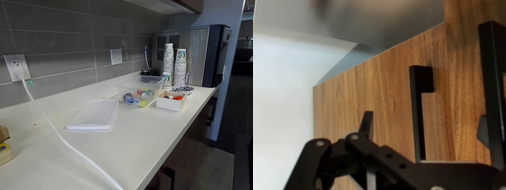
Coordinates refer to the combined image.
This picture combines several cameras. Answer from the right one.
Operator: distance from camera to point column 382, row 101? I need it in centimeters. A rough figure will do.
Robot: 34 centimeters.
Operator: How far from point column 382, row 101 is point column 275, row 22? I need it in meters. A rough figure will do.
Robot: 0.41 meters.
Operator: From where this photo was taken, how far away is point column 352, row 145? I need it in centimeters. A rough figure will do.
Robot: 11 centimeters.
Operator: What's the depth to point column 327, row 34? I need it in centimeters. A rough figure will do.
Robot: 63 centimeters.
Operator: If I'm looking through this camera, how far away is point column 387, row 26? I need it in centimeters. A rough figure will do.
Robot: 60 centimeters.
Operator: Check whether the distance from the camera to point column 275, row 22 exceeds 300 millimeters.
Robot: Yes.
